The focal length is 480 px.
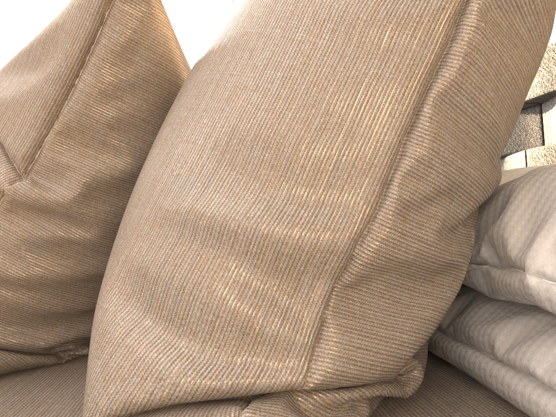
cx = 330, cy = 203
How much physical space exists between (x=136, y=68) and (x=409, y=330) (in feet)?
1.13

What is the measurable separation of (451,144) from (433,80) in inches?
1.7

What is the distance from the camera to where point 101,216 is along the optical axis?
0.49 m

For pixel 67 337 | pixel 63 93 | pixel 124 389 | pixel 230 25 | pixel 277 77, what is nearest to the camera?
pixel 124 389

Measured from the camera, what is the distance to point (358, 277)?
0.99ft

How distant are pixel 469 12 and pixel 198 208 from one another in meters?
0.21

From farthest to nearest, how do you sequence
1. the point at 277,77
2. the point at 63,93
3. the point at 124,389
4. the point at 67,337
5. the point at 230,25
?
the point at 67,337 → the point at 63,93 → the point at 230,25 → the point at 277,77 → the point at 124,389

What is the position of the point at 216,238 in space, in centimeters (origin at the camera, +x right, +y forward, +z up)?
(-7, 30, -2)

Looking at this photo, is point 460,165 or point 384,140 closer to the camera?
point 384,140

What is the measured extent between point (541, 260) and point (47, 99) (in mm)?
441

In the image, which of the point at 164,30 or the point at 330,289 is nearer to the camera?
the point at 330,289

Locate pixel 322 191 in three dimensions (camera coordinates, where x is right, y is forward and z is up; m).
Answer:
(0.00, 0.30, 0.01)

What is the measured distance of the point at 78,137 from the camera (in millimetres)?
458

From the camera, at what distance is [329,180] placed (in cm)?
30

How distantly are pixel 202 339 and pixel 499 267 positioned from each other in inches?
9.3

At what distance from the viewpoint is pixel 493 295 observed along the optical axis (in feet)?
1.28

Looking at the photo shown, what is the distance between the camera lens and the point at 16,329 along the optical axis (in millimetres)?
500

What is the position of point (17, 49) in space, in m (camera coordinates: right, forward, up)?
(-1.86, 2.84, 0.92)

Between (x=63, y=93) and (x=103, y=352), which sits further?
(x=63, y=93)

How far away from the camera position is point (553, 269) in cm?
30

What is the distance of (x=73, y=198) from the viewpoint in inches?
18.2

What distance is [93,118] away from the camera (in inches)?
17.8

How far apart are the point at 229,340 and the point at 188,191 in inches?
4.0
